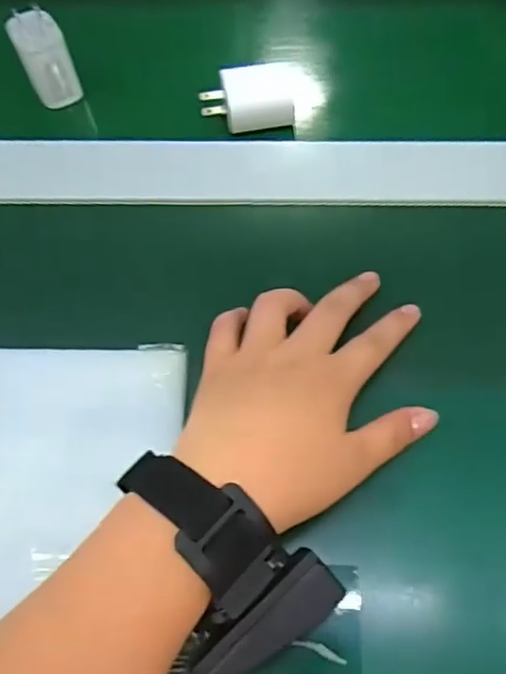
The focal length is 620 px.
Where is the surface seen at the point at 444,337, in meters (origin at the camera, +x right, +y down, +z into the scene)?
(0.136, 0.001, 0.433)

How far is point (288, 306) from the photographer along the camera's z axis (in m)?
0.329

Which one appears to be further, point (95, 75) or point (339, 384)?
point (95, 75)

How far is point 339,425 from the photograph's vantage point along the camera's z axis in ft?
0.971

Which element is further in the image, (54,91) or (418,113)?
(418,113)

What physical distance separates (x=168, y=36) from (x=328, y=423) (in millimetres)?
543

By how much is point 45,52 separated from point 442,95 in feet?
1.076

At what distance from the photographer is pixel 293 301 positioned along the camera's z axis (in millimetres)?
332

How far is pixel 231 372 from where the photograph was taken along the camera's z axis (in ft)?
1.016

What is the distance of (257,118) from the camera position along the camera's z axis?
1.434 feet

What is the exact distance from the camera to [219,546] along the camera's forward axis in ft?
0.782

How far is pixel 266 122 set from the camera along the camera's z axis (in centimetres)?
44.2

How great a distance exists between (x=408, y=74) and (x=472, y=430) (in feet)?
1.064

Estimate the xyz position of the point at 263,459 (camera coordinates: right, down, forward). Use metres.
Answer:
(0.005, 0.056, 0.282)

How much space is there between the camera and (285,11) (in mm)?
731

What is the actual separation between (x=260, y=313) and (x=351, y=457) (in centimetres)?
8.7

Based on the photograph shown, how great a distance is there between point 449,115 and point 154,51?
32.1cm

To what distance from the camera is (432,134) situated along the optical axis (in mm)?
559

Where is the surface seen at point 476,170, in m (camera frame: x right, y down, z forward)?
(0.155, -0.115, 0.428)

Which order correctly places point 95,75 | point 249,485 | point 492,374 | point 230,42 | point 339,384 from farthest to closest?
point 230,42, point 95,75, point 492,374, point 339,384, point 249,485

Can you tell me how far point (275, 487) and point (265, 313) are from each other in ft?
0.301

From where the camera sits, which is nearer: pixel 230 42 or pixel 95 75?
pixel 95 75

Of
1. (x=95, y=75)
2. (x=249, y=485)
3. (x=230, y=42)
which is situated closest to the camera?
(x=249, y=485)
